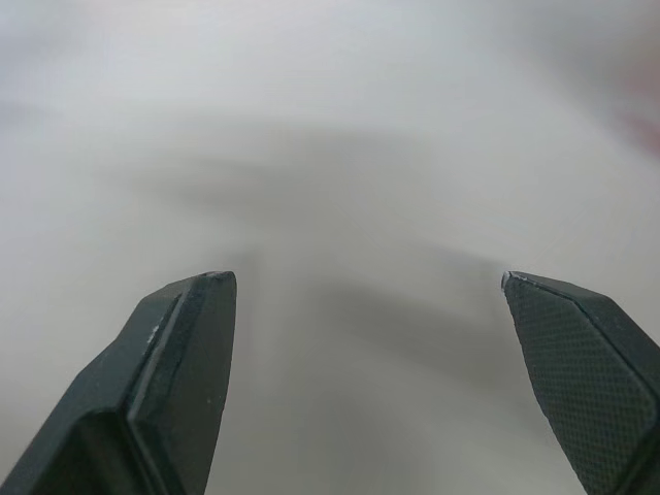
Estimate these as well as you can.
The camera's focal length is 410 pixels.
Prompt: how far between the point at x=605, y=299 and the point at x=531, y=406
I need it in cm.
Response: 3 centimetres

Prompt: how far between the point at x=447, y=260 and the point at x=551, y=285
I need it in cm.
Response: 3 centimetres

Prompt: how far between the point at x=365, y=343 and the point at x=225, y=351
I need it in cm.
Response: 3 centimetres

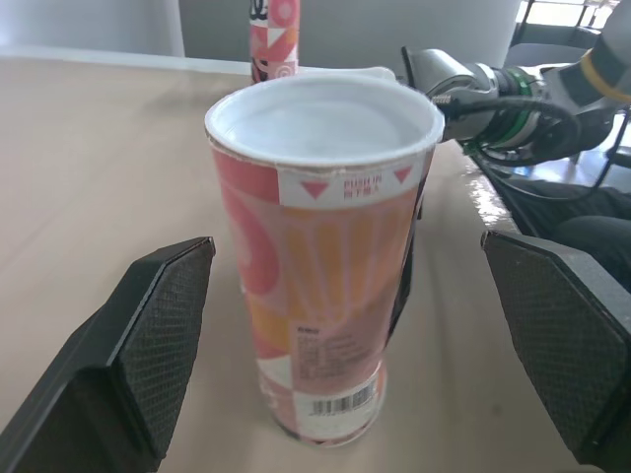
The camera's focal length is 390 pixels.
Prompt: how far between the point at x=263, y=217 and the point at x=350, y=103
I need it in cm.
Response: 5 centimetres

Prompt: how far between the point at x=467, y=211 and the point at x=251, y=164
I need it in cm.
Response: 30 centimetres

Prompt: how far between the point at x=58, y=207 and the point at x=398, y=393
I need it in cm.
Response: 29 centimetres

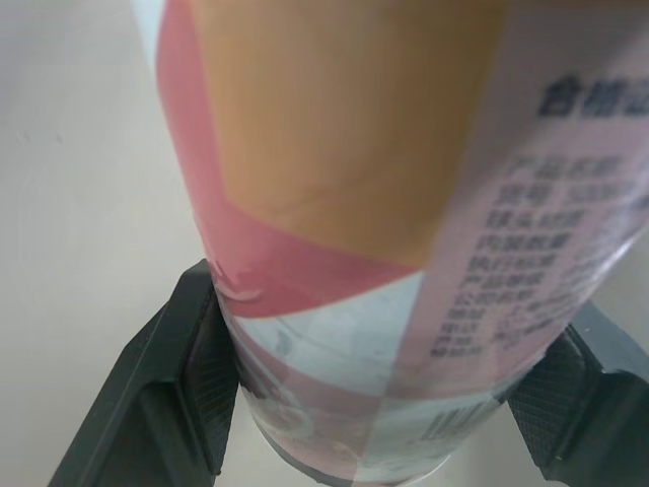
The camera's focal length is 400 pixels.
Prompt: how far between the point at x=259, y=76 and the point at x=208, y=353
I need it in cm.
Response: 4 centimetres

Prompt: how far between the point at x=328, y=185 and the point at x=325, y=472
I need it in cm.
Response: 6 centimetres

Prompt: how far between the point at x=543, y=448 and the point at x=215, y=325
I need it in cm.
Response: 6 centimetres

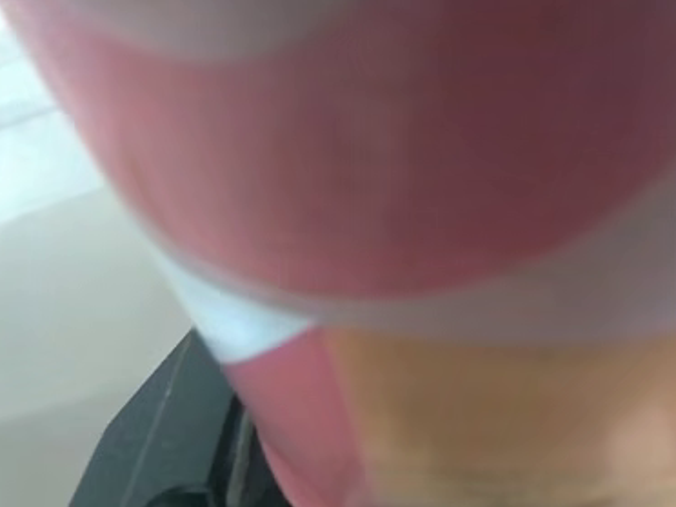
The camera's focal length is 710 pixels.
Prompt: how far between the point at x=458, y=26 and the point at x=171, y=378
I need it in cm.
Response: 5 centimetres

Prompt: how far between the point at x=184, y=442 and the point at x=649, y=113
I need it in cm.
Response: 5 centimetres

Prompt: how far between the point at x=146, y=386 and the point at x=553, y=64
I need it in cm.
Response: 5 centimetres

